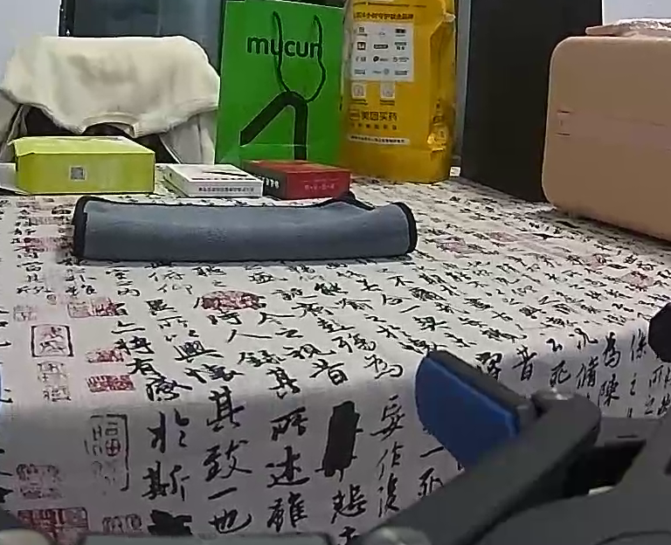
Q: What's the spatial distance between the spot at <230, 410> and the spot at <479, 192>, in inches? Reply in plain English.
A: In the real scene, the spot at <230, 410> and the spot at <479, 192> are separated by 30.5 inches, point to point.
Q: Please determine whether the spot at <191, 23> is closer to the camera than the spot at <201, 402>. (Y/N)
A: N
Q: Tell me if the spot at <470, 285> is farther away than the spot at <230, 410>. (Y/N)
A: Y
Q: Estimate how far from the lens the spot at <479, 192> is. Use inches. Reply in plain English.
A: The spot at <479, 192> appears at a camera distance of 39.7 inches.
Q: checking depth order, the spot at <612, 198> or the spot at <212, 37> nearer the camera? Reply in plain English.
A: Between the spot at <612, 198> and the spot at <212, 37>, the lens is nearest to the spot at <612, 198>.
Q: Let me check the distance from the spot at <612, 198> to the spot at <212, 37>. Use inches. Reply in plain English.
A: Measured in 3D, the distance from the spot at <612, 198> to the spot at <212, 37> is 79.4 inches.
Q: Could you tell me how far apart the spot at <201, 402> and the spot at <470, 285> really are, in inches? Reply in plain English.
A: Going straight from the spot at <201, 402> to the spot at <470, 285> covers 11.1 inches.
